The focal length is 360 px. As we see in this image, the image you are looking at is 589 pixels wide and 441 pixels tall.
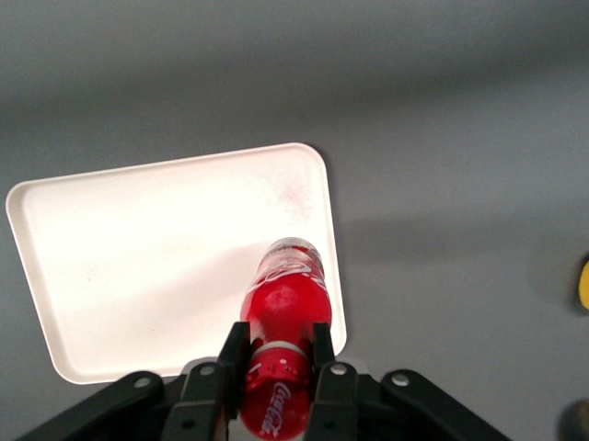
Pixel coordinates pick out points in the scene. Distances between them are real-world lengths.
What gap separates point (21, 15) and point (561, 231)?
0.644m

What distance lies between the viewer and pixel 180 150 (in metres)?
0.400

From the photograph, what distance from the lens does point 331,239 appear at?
0.413 metres

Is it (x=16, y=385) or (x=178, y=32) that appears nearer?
(x=178, y=32)

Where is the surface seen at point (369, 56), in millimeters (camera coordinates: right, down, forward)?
(75, -175, 375)

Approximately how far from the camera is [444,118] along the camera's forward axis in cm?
38.5

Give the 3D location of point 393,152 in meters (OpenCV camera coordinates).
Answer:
(0.105, -0.077, 0.394)

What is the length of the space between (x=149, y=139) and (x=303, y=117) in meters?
0.175

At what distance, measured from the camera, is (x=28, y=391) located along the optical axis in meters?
0.466

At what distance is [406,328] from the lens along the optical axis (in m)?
0.434

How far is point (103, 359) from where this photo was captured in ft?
1.491

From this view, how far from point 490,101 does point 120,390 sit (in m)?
0.420

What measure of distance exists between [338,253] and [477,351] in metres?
0.216

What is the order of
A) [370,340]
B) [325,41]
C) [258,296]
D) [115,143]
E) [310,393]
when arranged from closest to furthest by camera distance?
[310,393], [258,296], [325,41], [115,143], [370,340]

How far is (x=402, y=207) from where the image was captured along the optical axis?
15.97 inches

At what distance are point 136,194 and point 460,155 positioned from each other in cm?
37.1

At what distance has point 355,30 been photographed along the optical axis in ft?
1.217

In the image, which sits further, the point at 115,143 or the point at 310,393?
the point at 115,143

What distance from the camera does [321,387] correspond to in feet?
0.325

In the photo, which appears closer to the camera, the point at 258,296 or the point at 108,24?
the point at 258,296

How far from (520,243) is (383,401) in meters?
0.388

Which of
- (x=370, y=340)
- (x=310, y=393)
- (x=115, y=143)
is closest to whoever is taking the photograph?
(x=310, y=393)

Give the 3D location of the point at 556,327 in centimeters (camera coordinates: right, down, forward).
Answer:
(31.5, 13.0, 42.9)
